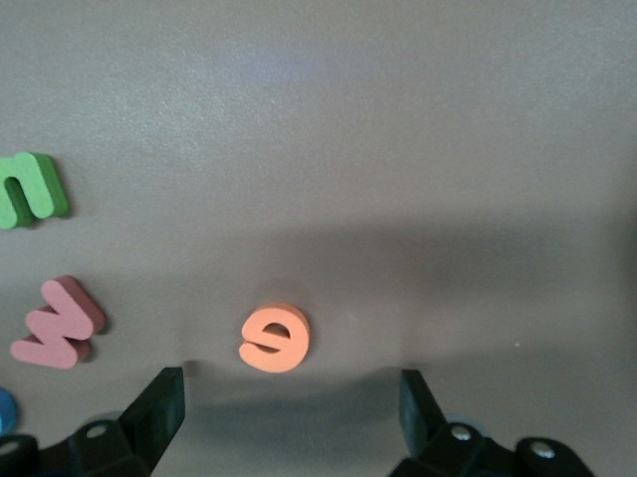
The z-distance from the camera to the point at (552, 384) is 15 cm.
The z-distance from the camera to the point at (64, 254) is 15 cm.
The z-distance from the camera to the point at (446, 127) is 14 cm.
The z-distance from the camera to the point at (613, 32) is 13 cm.
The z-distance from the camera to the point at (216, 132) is 14 cm.
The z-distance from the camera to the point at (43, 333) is 15 cm.
